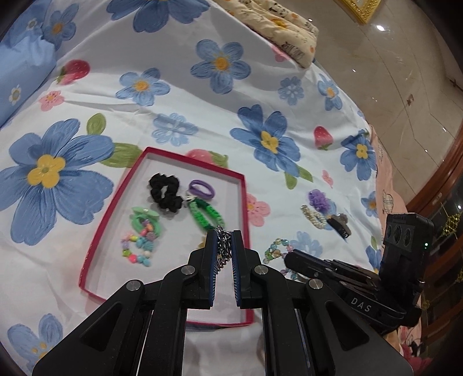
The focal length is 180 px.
farther one between the flowered bedsheet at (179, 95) and the black fabric scrunchie ... flowered bedsheet
the black fabric scrunchie at (165, 192) → the flowered bedsheet length (inches) ... 12.1
width of the black fabric scrunchie (inches) ... 1.9
